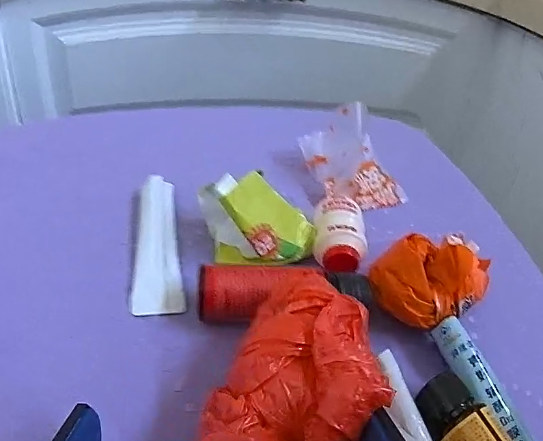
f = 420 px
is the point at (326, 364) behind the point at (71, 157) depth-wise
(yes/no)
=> no
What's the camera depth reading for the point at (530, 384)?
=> 15.4 centimetres
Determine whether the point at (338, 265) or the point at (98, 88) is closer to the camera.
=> the point at (338, 265)
